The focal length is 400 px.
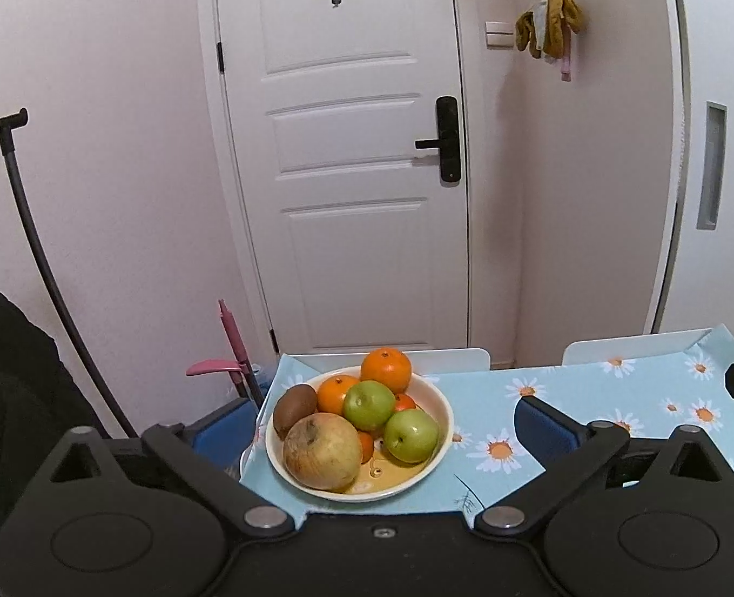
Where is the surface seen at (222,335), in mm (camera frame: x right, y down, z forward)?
(-484, 121, 1285)

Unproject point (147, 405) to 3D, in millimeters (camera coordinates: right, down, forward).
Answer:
(-535, 253, 849)

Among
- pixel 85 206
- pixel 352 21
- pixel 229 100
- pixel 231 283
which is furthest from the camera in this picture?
pixel 231 283

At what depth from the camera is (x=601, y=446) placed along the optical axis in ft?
0.254

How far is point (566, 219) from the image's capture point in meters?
0.879

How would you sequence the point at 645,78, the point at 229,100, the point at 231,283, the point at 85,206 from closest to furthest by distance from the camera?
1. the point at 645,78
2. the point at 85,206
3. the point at 229,100
4. the point at 231,283

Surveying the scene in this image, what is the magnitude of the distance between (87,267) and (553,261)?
1.126 meters

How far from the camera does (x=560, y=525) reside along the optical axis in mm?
53

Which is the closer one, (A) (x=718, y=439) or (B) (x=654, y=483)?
(B) (x=654, y=483)

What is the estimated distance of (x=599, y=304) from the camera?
0.732 m

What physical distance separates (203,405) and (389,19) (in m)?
1.304

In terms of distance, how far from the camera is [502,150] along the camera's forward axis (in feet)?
3.858

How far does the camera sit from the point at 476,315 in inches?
57.33

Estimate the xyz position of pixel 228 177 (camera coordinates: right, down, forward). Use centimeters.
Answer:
(-47.8, -41.5, 129.1)

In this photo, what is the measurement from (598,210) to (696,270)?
0.256 m

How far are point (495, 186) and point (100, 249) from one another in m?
1.138

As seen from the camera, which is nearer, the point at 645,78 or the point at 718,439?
the point at 718,439

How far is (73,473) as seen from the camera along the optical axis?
0.071 m

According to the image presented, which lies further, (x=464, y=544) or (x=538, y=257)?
(x=538, y=257)

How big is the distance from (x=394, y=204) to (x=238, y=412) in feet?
4.013

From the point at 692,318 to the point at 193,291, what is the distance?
48.13 inches

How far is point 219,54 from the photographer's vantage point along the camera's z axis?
3.602ft

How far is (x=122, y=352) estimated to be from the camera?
2.567ft
